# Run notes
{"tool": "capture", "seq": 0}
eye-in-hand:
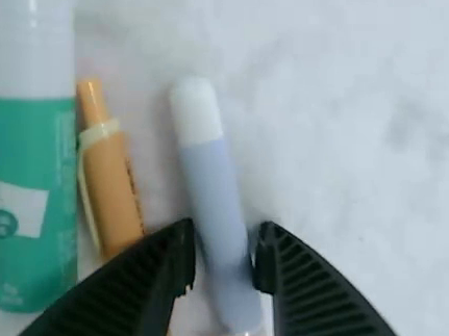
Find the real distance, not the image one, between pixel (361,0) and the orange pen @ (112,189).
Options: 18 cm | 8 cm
8 cm
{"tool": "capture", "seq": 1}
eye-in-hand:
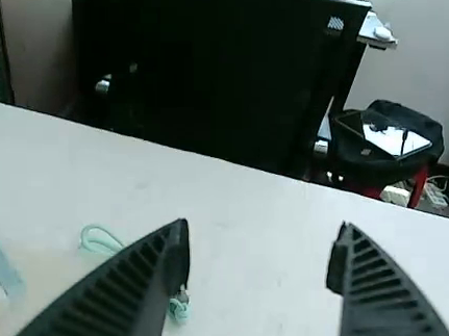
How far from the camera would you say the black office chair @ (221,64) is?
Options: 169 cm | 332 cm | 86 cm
86 cm
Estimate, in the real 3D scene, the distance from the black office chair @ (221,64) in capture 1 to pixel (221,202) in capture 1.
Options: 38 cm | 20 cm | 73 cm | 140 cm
38 cm
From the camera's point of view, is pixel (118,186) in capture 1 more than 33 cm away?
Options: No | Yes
Yes
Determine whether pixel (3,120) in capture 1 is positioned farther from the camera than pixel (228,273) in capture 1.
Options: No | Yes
Yes
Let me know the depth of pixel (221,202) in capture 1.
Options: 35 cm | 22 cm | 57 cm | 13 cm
57 cm
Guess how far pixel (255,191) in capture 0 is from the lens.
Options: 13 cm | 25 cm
13 cm
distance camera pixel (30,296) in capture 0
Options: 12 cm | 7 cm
12 cm
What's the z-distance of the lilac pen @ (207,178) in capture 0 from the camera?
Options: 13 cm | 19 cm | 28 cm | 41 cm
13 cm
